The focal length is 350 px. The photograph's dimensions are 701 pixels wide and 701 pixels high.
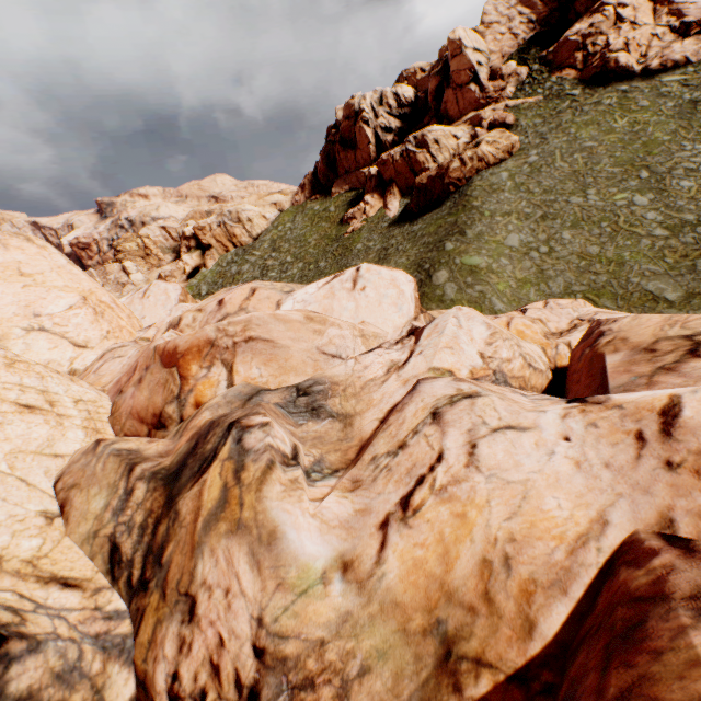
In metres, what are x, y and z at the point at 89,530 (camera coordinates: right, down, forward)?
(-5.41, 3.73, 7.26)

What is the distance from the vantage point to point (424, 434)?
6.65 m

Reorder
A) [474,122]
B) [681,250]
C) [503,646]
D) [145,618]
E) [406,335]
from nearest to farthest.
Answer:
[503,646] → [145,618] → [406,335] → [681,250] → [474,122]

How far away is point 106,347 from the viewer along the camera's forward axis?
57.2ft

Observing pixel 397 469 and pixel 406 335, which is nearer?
pixel 397 469

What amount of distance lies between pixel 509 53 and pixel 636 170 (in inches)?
1135

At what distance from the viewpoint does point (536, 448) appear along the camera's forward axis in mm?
5785

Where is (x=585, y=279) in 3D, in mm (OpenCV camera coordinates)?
(15396, -4630, 22969)

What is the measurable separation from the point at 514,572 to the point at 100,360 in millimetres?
17081

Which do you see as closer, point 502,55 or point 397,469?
point 397,469

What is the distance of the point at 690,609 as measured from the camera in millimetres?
3174

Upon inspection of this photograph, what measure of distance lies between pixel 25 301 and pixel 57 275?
8.92ft

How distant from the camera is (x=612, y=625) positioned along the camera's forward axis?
3.48m

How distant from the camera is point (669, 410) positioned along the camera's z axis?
17.4ft

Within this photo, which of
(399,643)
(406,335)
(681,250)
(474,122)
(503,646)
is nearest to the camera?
(503,646)

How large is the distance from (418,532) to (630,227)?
93.1 feet

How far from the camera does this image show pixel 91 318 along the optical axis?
17578 millimetres

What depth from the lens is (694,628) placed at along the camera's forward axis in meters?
2.98

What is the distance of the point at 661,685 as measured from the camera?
273 centimetres

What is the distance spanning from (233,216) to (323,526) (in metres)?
57.8

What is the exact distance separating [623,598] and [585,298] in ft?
74.9

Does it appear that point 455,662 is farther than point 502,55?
No

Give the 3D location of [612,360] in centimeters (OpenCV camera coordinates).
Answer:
(640, 25, 855)
